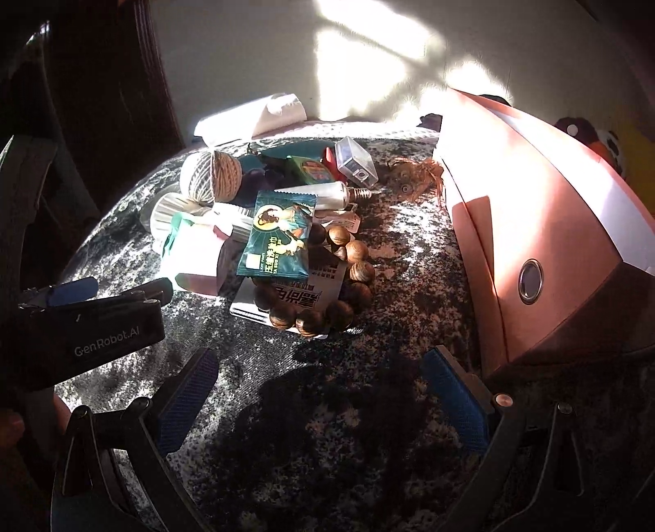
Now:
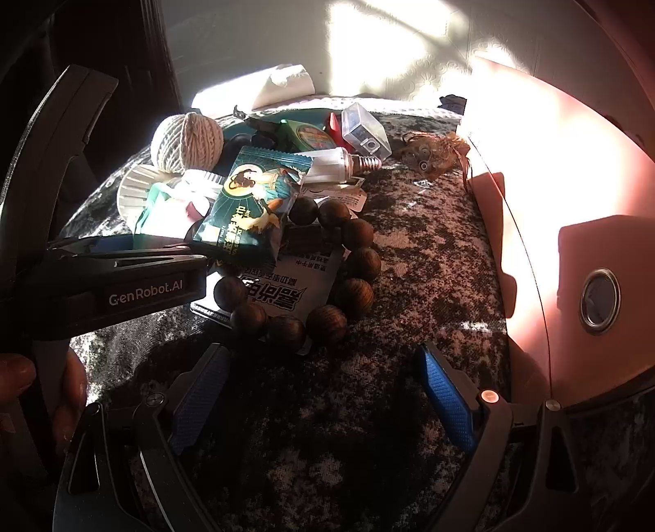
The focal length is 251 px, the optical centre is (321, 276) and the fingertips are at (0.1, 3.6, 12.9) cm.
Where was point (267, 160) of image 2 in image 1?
[282, 200]
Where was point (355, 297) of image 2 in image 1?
[358, 295]
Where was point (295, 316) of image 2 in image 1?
[316, 310]
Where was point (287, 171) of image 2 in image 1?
[300, 207]
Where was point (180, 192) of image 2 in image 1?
[208, 219]
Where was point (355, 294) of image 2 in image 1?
[358, 293]
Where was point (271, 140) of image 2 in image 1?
[281, 175]
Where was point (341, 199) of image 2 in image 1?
[341, 223]
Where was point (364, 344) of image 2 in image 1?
[367, 327]
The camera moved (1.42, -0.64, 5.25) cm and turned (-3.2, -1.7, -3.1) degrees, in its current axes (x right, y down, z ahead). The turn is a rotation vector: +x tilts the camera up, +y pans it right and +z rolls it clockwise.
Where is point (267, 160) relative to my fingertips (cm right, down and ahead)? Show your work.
In image 1: (282, 200)
Lens distortion: too large to triangulate
Depth by eye ≈ 15.0 cm
Right of the camera ≈ -3.5 cm
Down from the camera ≈ -7.7 cm
From the fingertips = (right, down, depth) - fingertips = (-3.5, -7.7, 15.0) - (0.1, 3.6, 12.9) = (-3.6, -11.3, 2.1) cm
Between the fingers? no
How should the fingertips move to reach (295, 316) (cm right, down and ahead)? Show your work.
In image 1: (316, 310)
Lens distortion: small
Corrected for the turn = (316, 310) rotated by (3.2, 1.7, 3.1) degrees = (322, 296)
Parallax in x = 322 - 295 = 27 px
Pixels from centre = 322 - 321 = 1 px
Depth = (focal length * move right - pixels from centre * move ahead) / parallax = (251 * 1.42 - 1 * 5.25) / 27 = (356.42 - 5.25) / 27 = 351.17 / 27 = 13.0 cm
Right of the camera = (x - centre x) * depth / focal length = (295 - 321) * 13.0 / 251 = -1.3 cm
Down from the camera = (y - centre y) * depth / focal length = (316 - 276) * 13.0 / 251 = 2.1 cm
From the fingertips = (right, down, depth) - fingertips = (-1.3, 2.1, 13.0) - (0.1, 3.6, 12.9) = (-1.4, -1.5, 0.1) cm
Between the fingers? maybe
